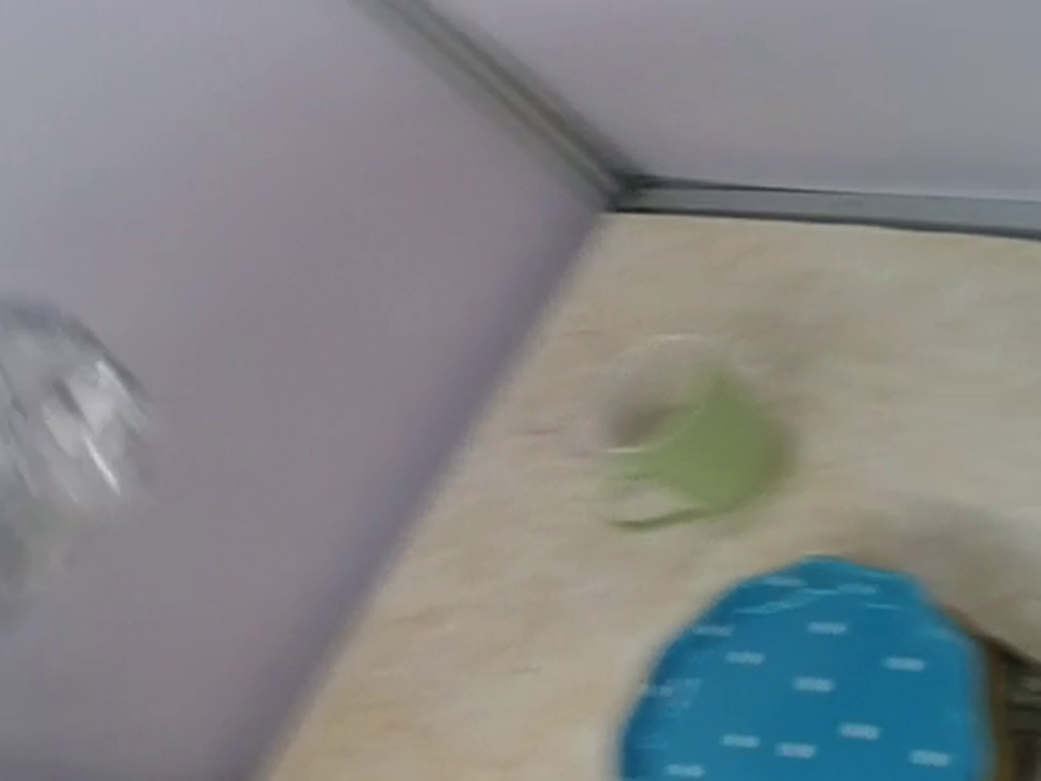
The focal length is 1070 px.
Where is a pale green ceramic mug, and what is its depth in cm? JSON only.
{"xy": [695, 450], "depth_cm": 60.9}
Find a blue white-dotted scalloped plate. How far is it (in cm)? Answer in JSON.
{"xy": [806, 756], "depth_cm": 48.4}
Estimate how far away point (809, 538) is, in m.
0.62
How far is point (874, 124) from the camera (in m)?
0.66
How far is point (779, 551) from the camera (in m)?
0.63
